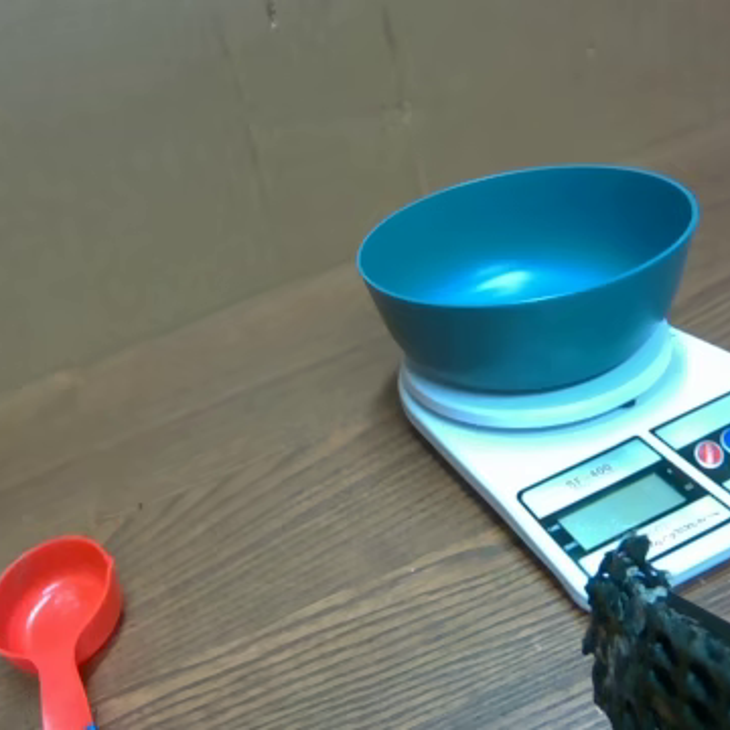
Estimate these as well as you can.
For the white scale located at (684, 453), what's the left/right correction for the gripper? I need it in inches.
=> Right 7.0 in.
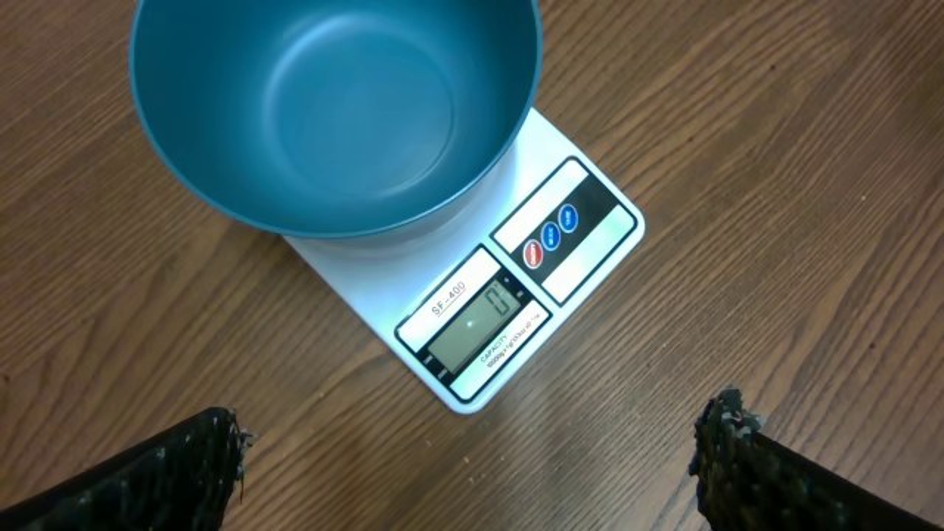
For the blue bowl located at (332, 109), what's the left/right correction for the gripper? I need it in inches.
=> Left 3.0 in.
